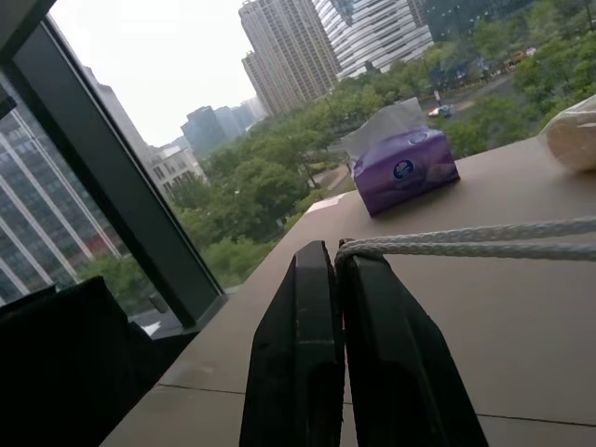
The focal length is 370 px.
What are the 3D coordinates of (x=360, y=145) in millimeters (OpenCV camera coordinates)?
(89, -111, 519)

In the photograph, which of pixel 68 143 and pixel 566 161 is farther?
pixel 68 143

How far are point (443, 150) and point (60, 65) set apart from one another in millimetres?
1214

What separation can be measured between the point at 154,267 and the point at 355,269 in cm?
120.1

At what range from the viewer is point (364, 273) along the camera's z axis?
0.246 feet

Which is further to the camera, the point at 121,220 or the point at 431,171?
the point at 121,220

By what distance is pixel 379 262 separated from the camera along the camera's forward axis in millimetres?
80

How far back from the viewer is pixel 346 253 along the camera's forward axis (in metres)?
0.09

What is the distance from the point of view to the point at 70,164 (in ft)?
3.62

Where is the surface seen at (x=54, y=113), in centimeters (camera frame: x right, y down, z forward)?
(-71.5, -32.8, 106.7)

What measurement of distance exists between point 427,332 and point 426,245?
0.082 ft

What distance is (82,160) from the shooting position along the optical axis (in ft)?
3.57

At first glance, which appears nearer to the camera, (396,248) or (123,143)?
(396,248)

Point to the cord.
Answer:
(466, 240)

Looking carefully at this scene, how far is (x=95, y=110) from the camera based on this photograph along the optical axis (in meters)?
1.20

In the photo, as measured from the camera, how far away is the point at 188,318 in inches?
46.82

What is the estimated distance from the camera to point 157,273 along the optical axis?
3.872 feet

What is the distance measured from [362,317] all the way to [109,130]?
4.462ft
